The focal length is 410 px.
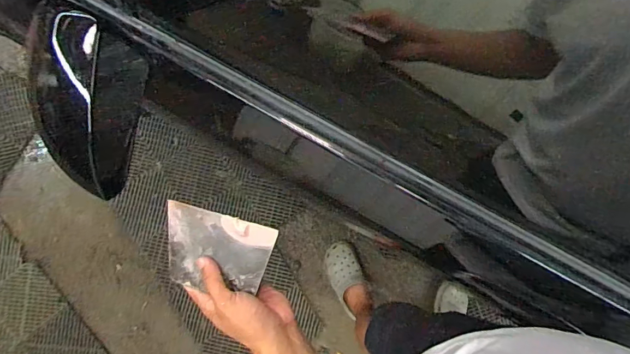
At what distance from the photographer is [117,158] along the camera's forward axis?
497mm

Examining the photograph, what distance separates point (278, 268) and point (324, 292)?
0.621 feet

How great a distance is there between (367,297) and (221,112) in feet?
2.689

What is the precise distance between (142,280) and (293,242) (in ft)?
1.782

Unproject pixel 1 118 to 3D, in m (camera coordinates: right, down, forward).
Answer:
(-1.255, -0.233, 1.644)

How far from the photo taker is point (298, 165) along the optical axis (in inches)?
57.95

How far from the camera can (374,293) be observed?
1.442 m

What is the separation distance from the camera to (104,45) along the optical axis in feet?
1.456

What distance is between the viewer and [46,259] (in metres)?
1.399

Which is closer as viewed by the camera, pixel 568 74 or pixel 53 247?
pixel 568 74

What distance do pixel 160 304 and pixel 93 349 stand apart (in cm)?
26.6

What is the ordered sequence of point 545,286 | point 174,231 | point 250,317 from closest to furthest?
point 250,317
point 174,231
point 545,286

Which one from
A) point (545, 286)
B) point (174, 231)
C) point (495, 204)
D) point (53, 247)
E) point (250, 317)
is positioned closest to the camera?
point (250, 317)

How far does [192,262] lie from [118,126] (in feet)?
0.606

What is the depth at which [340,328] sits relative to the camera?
1.462 meters

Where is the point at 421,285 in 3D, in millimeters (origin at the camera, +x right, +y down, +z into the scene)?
(372, 382, 1453)

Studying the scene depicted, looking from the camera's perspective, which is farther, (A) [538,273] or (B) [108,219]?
(B) [108,219]

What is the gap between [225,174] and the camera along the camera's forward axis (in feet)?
4.776

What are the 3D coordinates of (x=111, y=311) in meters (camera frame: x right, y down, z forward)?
(-0.710, 0.467, 1.429)

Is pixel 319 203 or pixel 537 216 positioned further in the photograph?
pixel 319 203

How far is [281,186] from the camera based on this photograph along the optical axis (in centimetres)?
146.5

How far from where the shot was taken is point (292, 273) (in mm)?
1435

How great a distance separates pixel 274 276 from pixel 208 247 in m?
0.958
